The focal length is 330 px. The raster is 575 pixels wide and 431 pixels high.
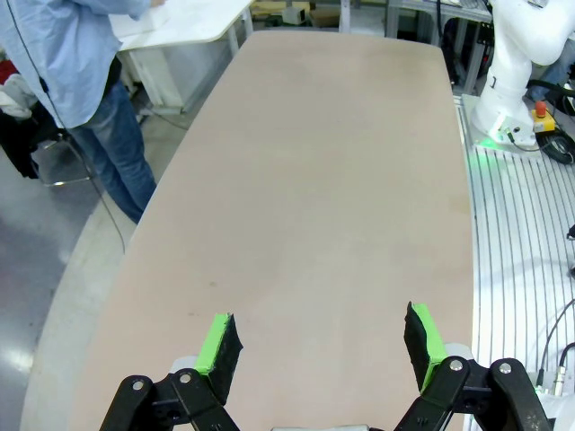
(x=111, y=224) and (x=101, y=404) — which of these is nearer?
(x=101, y=404)

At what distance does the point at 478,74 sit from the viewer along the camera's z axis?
1.773 metres

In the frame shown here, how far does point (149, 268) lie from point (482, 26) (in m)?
2.094

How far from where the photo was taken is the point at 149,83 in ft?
7.373

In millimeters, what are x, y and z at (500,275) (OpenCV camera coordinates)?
(460, 117, 593)

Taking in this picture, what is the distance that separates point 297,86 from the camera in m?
0.760

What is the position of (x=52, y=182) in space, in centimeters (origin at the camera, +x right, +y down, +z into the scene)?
(-176.2, -28.6, 198.4)

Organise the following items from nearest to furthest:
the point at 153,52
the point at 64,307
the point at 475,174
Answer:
the point at 475,174 < the point at 64,307 < the point at 153,52

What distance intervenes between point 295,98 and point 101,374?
2.301 feet

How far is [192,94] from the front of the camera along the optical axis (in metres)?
2.339

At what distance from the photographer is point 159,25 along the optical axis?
116.8 cm

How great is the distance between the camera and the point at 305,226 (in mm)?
546

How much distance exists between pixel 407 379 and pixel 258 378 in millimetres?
209

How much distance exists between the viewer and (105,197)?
6.051ft

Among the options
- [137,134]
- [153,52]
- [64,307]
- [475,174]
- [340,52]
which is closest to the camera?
[475,174]

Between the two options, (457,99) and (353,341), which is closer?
(353,341)

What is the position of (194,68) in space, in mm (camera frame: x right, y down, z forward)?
(-724, -1179, 2270)

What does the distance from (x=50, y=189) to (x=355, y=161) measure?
2335 mm

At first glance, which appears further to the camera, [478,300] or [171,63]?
[171,63]

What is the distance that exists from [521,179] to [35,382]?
2.311m

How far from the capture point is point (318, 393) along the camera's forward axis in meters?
0.401

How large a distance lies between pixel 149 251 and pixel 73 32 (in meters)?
0.716

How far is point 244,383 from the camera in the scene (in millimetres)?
418
